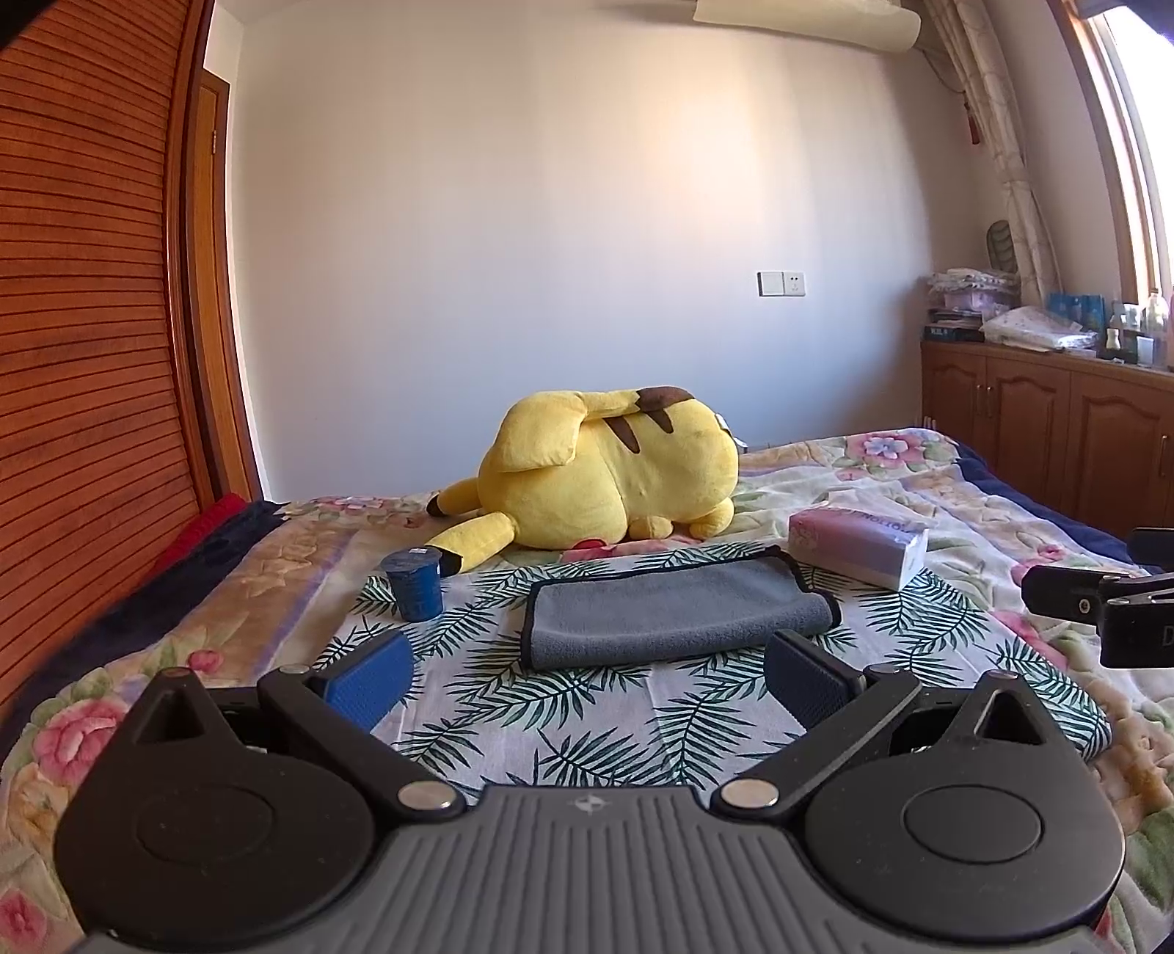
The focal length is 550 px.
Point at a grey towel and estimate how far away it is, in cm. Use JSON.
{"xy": [711, 607], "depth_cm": 49.9}
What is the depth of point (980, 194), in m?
1.433
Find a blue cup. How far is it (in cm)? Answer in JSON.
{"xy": [413, 571], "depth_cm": 51.7}
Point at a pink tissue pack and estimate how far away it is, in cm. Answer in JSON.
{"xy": [882, 551], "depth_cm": 50.0}
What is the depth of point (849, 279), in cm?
157.2
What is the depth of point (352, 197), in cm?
143.2
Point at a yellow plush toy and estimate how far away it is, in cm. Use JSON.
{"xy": [577, 465], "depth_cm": 71.4}
